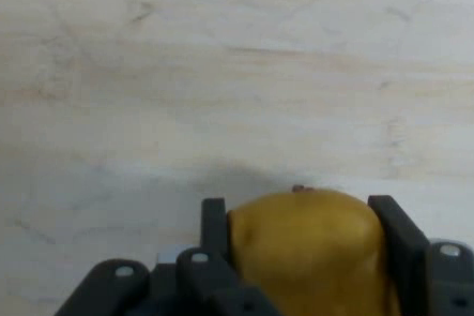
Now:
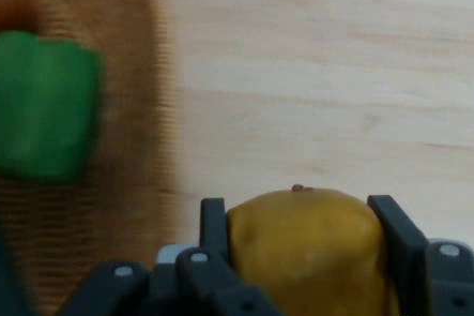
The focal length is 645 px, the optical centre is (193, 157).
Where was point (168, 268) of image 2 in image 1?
on the gripper
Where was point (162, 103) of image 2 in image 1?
out of view
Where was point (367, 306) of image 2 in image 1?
moved
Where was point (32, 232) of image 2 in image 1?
out of view
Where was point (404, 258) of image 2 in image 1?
on the gripper
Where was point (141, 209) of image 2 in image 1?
out of view
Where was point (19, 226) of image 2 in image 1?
out of view
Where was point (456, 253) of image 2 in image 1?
on the gripper
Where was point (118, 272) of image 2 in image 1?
on the gripper
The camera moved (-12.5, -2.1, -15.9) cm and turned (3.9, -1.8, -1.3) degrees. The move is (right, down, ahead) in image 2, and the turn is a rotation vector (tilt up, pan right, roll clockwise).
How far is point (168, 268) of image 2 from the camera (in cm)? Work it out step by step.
Same point in image 1: it moves with the camera, so can't triangulate
Depth ≈ 15.6 cm
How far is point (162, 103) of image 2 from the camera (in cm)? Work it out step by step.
Same point in image 1: out of view, so can't triangulate
Depth ≈ 34.4 cm
